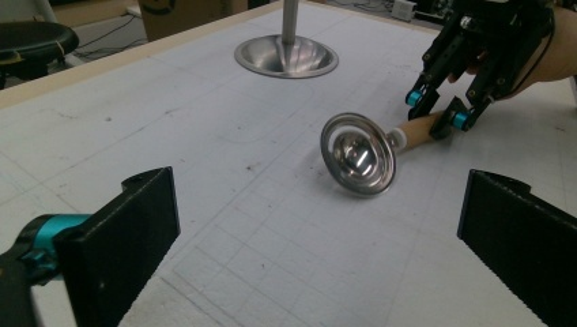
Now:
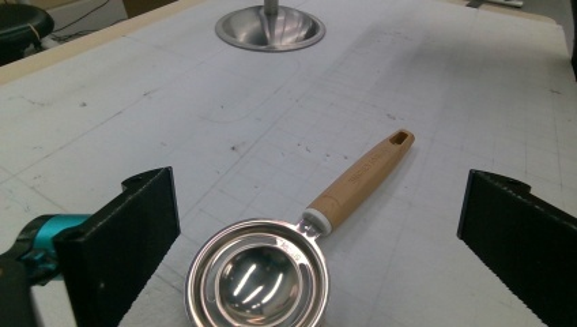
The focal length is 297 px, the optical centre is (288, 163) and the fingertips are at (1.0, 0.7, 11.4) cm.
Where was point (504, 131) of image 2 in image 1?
[510, 164]
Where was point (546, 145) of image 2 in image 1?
[552, 180]
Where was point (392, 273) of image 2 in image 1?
[400, 297]
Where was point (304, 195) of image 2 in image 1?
[315, 217]
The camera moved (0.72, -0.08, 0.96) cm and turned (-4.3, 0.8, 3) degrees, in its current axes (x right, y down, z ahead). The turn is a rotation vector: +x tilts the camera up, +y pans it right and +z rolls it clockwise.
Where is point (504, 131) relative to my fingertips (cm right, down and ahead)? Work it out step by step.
Same point in image 1: (510, 164)
Lens distortion: small
Without the rotation = (510, 164) rotated by (4.3, -0.8, -3) degrees = (504, 130)
Disparity in y = 130 - 131 = -1 px, too small to triangulate
Depth ≈ 26.6 cm
Right of the camera ≈ 19.6 cm
Down from the camera ≈ -2.9 cm
From the fingertips = (right, down, depth) - fingertips = (19.6, -2.9, 26.6) - (1.0, 0.7, 11.4) = (18.6, -3.6, 15.2) cm
If I closed now, would that point be between the fingertips? no
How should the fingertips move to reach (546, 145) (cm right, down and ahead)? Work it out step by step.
Same point in image 1: (552, 180)
Lens distortion: small
Without the rotation = (552, 180) rotated by (4.3, -0.8, -3) degrees = (545, 144)
Disparity in x = 545 - 546 = -1 px, too small to triangulate
Depth ≈ 25.6 cm
Right of the camera ≈ 22.5 cm
Down from the camera ≈ -1.6 cm
From the fingertips = (right, down, depth) - fingertips = (22.5, -1.6, 25.6) - (1.0, 0.7, 11.4) = (21.5, -2.3, 14.2) cm
If I closed now, would that point be between the fingertips? no
